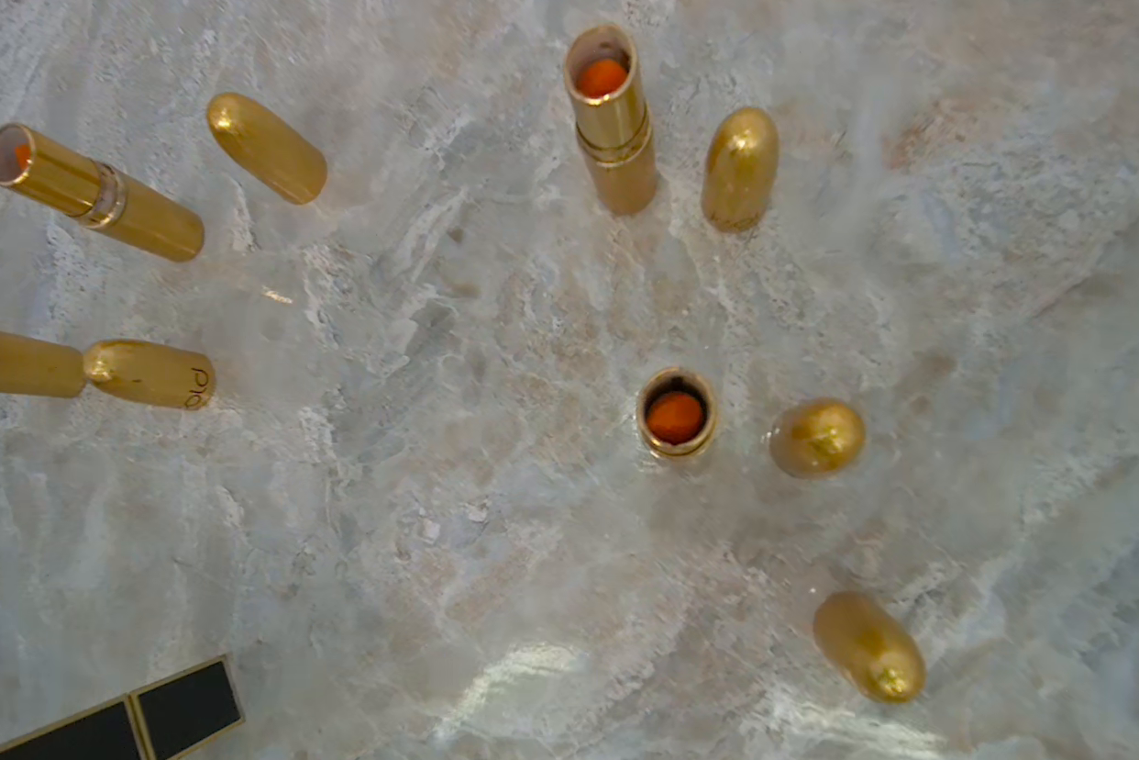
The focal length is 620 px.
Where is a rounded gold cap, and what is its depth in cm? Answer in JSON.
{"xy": [743, 150], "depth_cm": 15.0}
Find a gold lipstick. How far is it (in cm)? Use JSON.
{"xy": [39, 168], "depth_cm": 16.7}
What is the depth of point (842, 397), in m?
0.18
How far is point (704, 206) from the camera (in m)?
0.18
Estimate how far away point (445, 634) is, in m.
0.20
